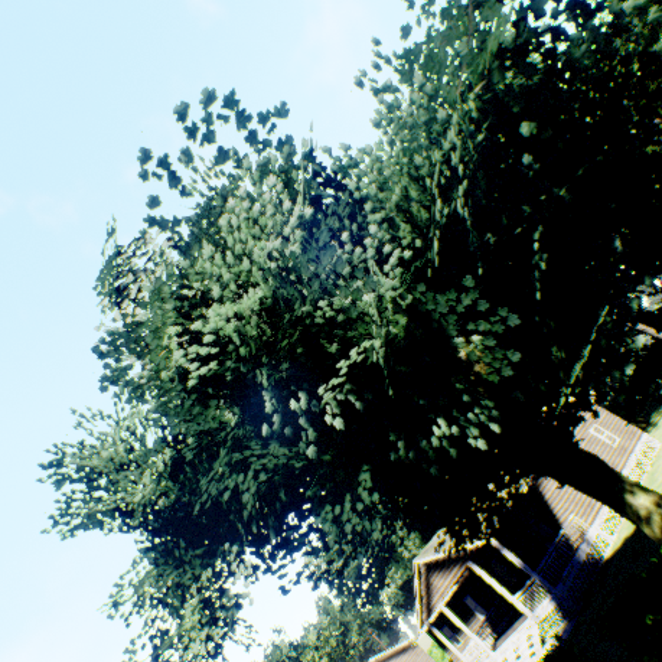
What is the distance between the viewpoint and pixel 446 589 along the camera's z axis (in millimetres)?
26544

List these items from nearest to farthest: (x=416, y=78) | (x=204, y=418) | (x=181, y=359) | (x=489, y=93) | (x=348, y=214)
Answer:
(x=181, y=359) → (x=416, y=78) → (x=489, y=93) → (x=204, y=418) → (x=348, y=214)

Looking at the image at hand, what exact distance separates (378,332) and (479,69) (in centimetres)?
313

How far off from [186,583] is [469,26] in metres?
8.70

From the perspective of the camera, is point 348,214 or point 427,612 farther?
point 427,612

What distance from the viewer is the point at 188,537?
8639 millimetres

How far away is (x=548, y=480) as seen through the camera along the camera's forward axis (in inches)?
1054

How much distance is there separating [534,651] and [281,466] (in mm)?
22535

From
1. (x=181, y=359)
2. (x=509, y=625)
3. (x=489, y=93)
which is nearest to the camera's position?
(x=181, y=359)

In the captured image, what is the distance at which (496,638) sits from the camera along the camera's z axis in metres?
29.1

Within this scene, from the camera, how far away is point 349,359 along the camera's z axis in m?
5.71

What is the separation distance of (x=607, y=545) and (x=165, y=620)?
78.3 ft

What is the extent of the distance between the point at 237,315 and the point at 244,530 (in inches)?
188

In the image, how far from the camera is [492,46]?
16.7 ft

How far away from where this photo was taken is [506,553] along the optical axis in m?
22.7

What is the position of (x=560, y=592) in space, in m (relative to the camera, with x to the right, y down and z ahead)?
(10.20, 11.81, 21.69)

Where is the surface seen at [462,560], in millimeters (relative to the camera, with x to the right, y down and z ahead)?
(6742, 12094, 24866)

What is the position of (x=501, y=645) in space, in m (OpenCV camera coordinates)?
(8.85, 16.70, 25.17)

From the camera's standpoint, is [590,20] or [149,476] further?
[149,476]

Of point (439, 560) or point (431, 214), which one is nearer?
point (431, 214)

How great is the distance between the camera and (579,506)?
25720mm

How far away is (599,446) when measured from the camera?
97.8 ft

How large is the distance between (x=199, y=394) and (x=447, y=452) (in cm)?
492
